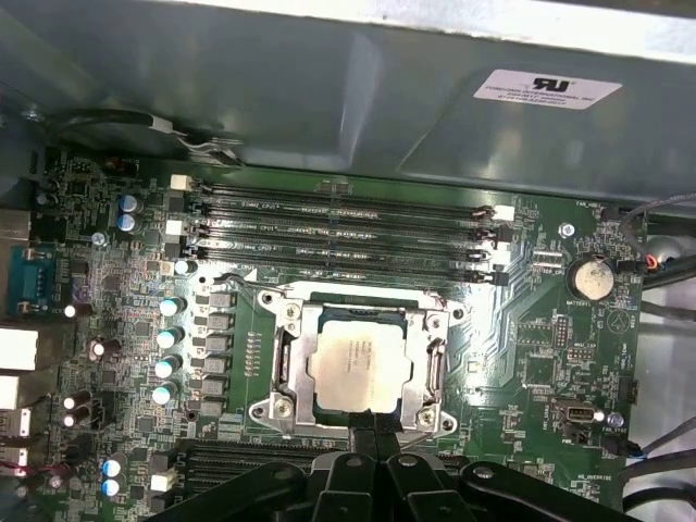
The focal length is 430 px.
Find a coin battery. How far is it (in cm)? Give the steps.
Position in the image: (594, 280)
Endpoints: (566, 278), (613, 278)
Apparent size = 613 - 566 = 47 px
True size ≈ 2.4 cm
Depth = focal length · true size / apparent size = 430 · 2.4 / 47 = 22.0 cm
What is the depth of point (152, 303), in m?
0.21
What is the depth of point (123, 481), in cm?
20.7
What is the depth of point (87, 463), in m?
0.21
